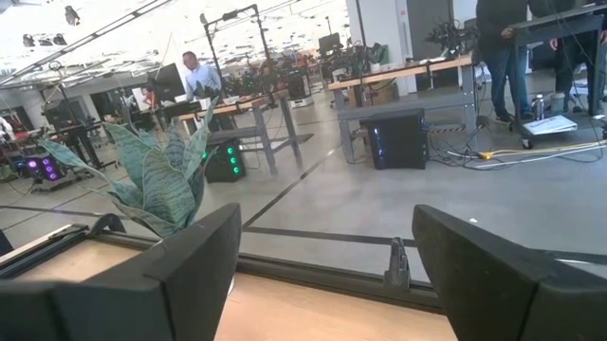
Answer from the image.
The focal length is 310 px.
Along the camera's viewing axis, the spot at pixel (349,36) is 3.4m out.
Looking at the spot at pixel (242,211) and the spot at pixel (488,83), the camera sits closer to the spot at pixel (242,211).
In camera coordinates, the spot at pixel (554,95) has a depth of 2.8m.
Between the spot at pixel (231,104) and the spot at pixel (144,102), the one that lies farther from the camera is the spot at pixel (144,102).
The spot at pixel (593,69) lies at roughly 2.5m from the camera.
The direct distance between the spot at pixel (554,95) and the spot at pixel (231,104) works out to 3.1m.
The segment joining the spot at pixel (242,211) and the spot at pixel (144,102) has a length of 2.4m.
